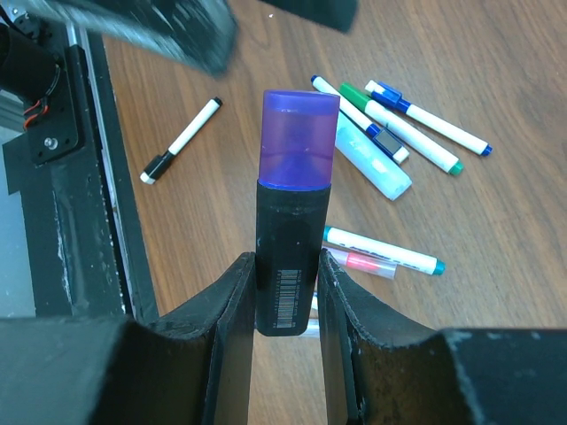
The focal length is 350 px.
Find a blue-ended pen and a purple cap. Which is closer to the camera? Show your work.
Blue-ended pen: pixel (383, 93), depth ≈ 28.6 cm
Purple cap: pixel (298, 119), depth ≈ 11.1 cm
Depths: 11.1 < 28.6
Closer to the camera: purple cap
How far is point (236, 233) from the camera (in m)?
0.324
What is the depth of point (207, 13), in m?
0.074
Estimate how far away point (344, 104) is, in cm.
30.0
